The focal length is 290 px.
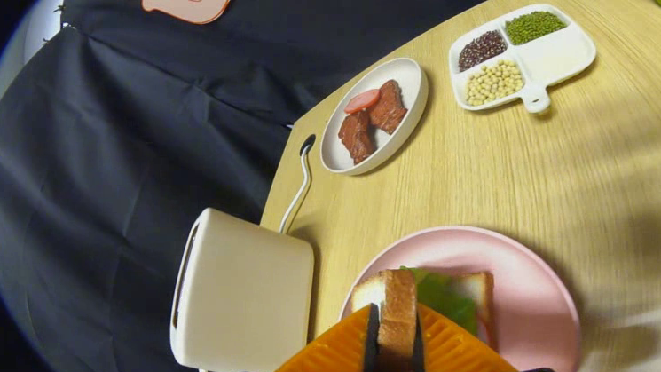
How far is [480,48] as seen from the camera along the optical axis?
279mm

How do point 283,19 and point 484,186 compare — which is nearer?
point 484,186

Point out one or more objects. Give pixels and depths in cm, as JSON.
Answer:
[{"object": "toaster", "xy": [245, 293], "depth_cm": 29.2}, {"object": "slice", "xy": [397, 320], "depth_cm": 11.0}, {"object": "pink plate", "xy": [538, 284], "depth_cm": 13.0}, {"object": "greens", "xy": [444, 297], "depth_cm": 16.8}, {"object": "bread", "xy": [480, 293], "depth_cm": 15.6}]

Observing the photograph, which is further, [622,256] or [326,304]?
[326,304]

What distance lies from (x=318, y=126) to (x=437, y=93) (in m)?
0.34

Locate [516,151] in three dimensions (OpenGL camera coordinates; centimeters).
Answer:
(15.2, 3.4, -20.3)

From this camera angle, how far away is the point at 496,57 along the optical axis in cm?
24.3

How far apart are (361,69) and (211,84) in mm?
551

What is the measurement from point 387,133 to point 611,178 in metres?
0.27

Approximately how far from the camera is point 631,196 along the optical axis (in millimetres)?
108

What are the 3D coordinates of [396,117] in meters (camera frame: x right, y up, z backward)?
(0.078, 0.097, -0.342)

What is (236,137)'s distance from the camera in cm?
102.2

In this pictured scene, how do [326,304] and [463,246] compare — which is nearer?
[463,246]

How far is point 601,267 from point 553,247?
0.130ft

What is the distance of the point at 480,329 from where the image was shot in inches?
5.58

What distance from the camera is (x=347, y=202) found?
0.39m

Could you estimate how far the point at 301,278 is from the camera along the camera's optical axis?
0.34m

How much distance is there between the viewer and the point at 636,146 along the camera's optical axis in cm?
11.1
